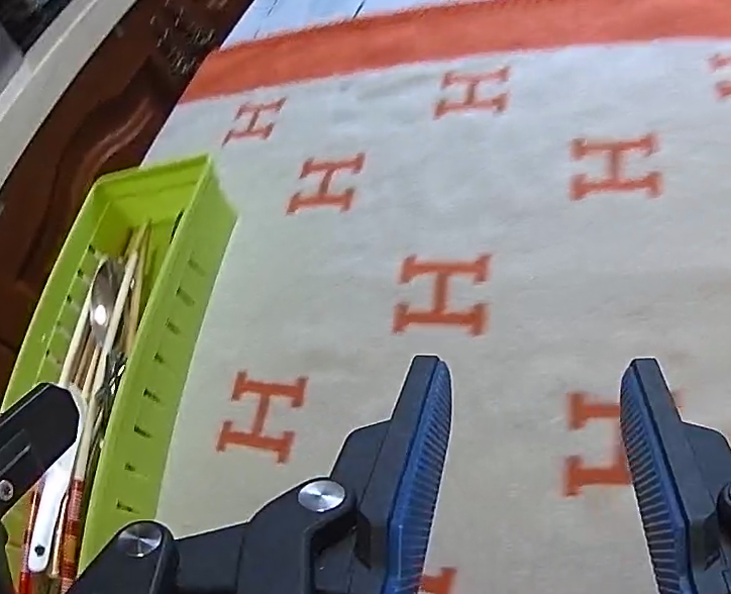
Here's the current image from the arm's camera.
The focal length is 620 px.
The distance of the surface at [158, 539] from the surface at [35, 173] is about 55.4 cm.
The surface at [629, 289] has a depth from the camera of 26.2 cm.
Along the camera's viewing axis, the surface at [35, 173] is 52.8 cm out.
